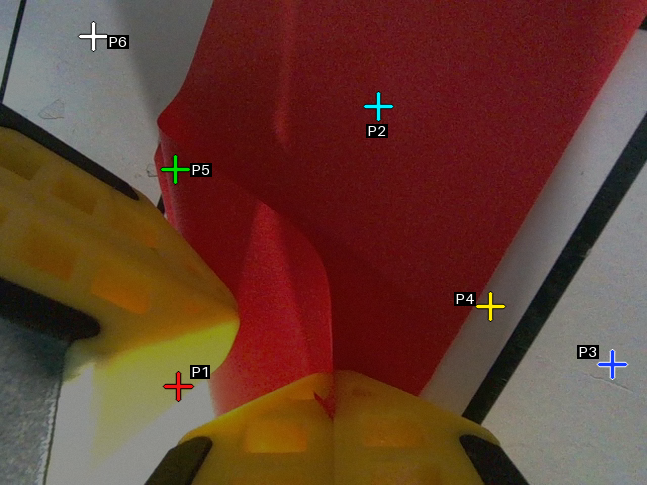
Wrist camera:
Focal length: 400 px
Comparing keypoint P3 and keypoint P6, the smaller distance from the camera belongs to keypoint P3.
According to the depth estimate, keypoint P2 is 87mm from the camera.
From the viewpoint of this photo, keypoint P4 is 80mm away.
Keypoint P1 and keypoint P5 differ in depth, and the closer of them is keypoint P1.
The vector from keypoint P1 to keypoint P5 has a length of 61mm.
